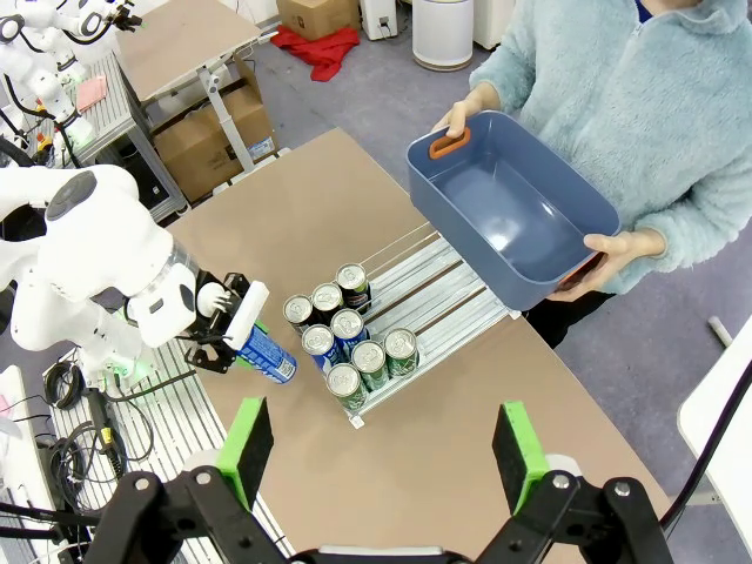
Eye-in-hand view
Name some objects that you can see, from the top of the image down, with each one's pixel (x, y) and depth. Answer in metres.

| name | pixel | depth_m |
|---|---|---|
| white power box | [380, 21] | 2.513 |
| white cylindrical air purifier | [442, 29] | 2.163 |
| red cloth | [327, 54] | 2.564 |
| pink sticky note | [94, 89] | 1.663 |
| metal slatted rack | [119, 114] | 1.516 |
| cardboard box | [193, 145] | 1.888 |
| metal slatted rack | [420, 284] | 0.836 |
| black soda can | [299, 310] | 0.703 |
| green soda can | [401, 347] | 0.642 |
| green soda can | [369, 357] | 0.639 |
| green soda can | [344, 382] | 0.625 |
| metal slatted rack | [182, 417] | 0.901 |

